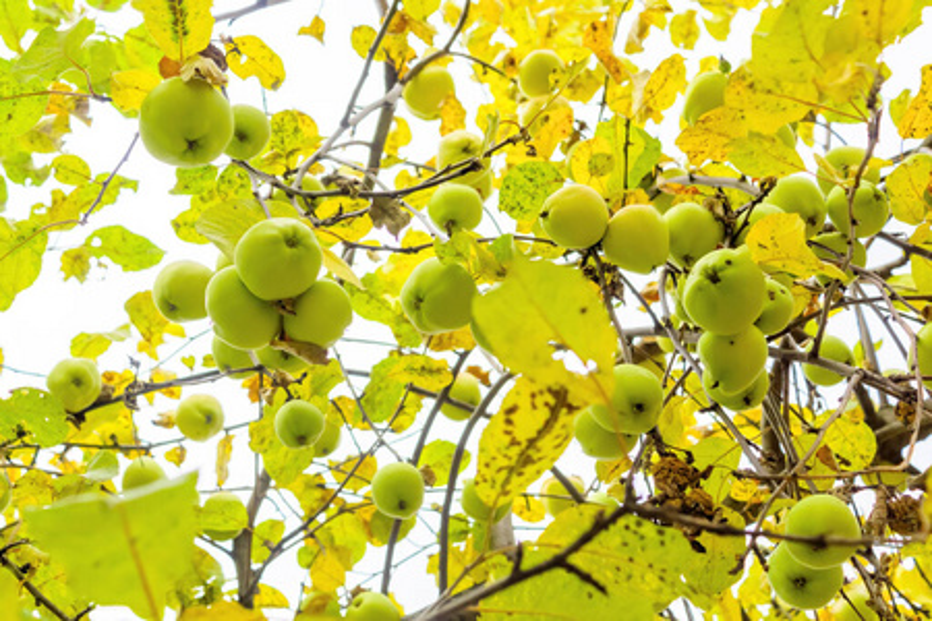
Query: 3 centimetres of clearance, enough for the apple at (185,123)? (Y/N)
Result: N
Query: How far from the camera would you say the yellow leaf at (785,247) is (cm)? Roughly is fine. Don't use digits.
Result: Sixty-two centimetres
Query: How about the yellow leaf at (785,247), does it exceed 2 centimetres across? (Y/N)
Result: Y
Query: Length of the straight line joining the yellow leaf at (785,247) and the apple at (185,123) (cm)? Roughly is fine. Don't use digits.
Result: Forty-five centimetres
